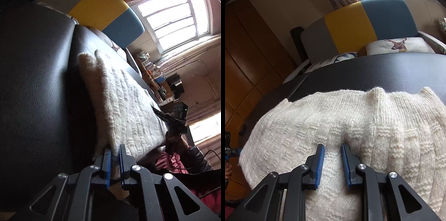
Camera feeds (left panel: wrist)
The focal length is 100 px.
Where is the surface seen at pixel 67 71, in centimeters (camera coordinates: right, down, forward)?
(-8.2, -7.5, 17.6)

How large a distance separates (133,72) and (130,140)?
56.4 cm

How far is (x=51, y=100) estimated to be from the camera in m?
0.129

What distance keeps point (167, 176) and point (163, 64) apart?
1.976m

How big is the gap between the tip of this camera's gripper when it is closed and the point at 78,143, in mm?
49

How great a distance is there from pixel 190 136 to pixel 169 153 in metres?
2.915

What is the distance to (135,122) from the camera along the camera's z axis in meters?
0.199

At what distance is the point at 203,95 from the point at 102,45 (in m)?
3.316

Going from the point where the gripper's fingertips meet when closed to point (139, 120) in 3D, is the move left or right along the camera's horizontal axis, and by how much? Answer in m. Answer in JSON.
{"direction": "right", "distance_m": 0.058}

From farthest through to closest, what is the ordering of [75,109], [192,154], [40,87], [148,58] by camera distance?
[148,58] > [192,154] > [75,109] > [40,87]

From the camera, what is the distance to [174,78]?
7.332ft

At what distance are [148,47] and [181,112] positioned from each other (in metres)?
1.522

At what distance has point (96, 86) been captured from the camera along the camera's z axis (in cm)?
15.8

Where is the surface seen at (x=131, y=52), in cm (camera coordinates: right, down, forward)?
(31.4, -90.8, 143.3)

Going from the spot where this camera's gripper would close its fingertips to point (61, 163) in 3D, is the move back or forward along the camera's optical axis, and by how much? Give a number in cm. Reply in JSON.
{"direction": "back", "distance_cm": 2.5}

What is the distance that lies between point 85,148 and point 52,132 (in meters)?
0.053

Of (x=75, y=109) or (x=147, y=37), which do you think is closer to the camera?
(x=75, y=109)

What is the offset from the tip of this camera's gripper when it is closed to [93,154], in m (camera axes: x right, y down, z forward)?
(-0.031, 0.018, 0.015)

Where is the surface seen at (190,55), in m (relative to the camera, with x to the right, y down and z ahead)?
(1.427, -1.044, 1.294)

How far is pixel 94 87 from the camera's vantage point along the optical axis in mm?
159

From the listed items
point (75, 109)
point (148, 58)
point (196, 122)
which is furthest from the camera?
point (196, 122)

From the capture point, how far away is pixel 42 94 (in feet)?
0.395

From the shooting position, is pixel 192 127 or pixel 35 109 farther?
pixel 192 127

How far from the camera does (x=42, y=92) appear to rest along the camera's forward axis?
4.75 inches

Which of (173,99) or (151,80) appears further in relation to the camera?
(173,99)

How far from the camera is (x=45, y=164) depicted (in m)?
0.087

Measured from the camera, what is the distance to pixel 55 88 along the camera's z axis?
14.1 cm
